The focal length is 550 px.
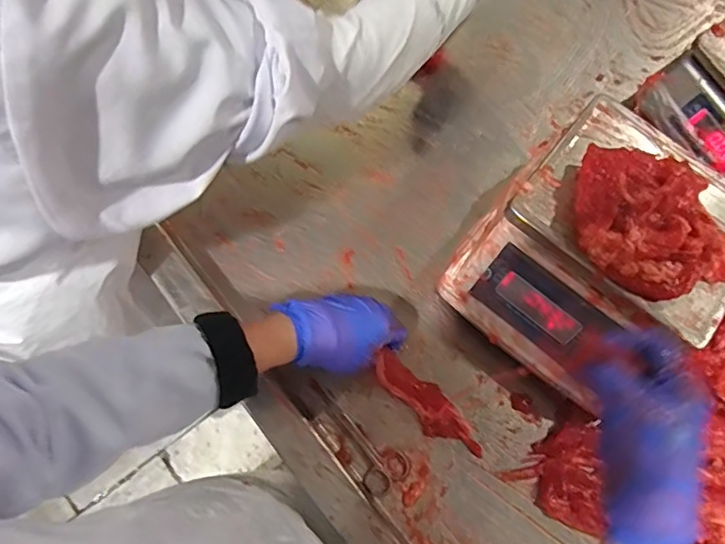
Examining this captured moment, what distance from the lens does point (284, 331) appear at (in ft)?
1.52

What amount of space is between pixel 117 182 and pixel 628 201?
0.40 meters

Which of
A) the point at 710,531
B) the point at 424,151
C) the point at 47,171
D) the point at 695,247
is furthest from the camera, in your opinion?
the point at 424,151

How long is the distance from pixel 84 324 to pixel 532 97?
58.5 centimetres

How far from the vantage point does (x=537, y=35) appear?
73.0cm

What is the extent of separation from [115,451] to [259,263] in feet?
0.86

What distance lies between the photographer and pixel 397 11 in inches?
17.78

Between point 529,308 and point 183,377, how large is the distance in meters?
0.32

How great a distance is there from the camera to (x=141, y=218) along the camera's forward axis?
41.6 centimetres

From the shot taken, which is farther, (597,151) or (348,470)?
(348,470)

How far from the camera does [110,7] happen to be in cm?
30.4

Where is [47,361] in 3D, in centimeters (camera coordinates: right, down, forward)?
(-21.2, 6.1, 38.0)

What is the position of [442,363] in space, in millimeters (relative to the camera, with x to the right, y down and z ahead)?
(86, 99, 582)

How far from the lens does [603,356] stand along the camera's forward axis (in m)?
0.37

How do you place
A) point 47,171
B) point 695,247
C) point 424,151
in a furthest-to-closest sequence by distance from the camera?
point 424,151 > point 695,247 > point 47,171

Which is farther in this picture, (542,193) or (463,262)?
(463,262)

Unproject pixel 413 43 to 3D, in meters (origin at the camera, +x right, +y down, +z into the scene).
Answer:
(0.045, -0.195, 0.466)

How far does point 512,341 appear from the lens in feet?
1.80

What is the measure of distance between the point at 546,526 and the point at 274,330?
1.112ft

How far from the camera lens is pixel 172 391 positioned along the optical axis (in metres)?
0.40

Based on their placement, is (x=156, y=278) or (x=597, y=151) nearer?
(x=597, y=151)

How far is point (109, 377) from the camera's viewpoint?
379 mm

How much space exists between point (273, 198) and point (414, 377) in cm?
25.6
